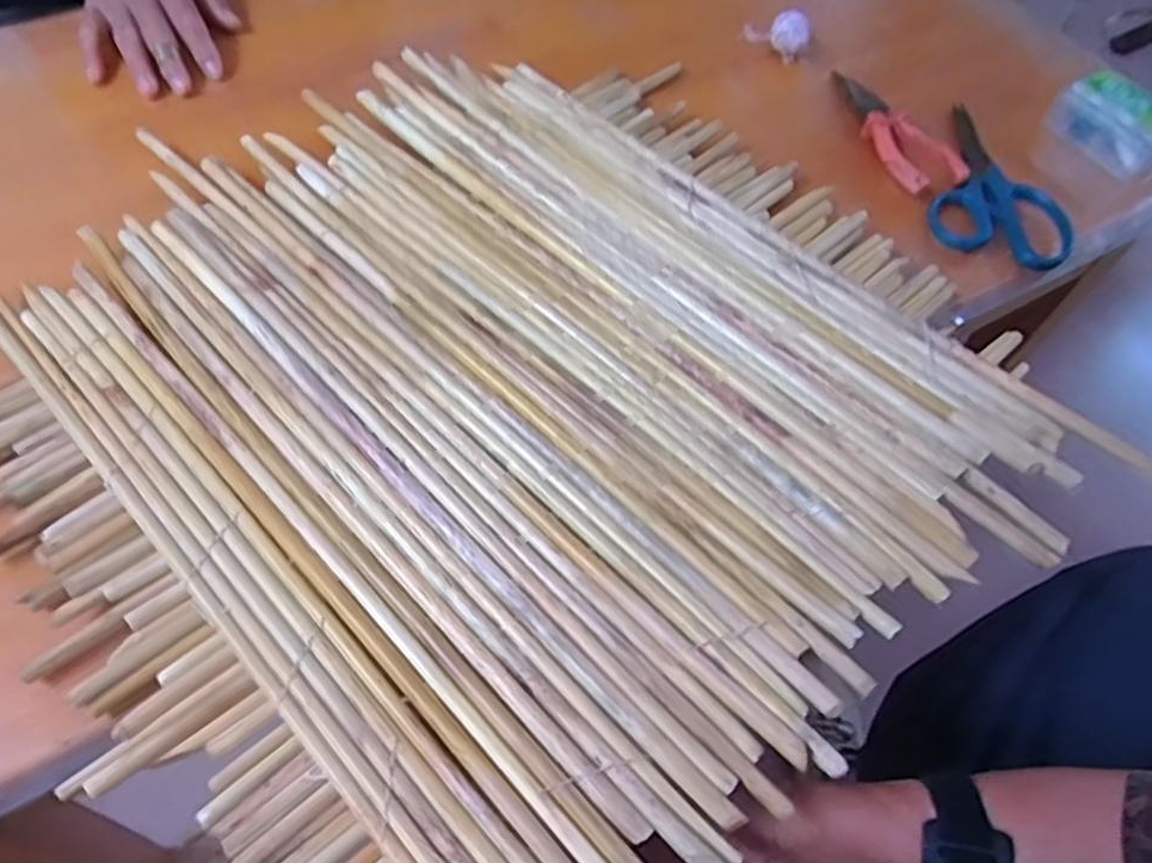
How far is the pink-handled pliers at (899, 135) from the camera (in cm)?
58.0
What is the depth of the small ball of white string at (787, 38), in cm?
63.0
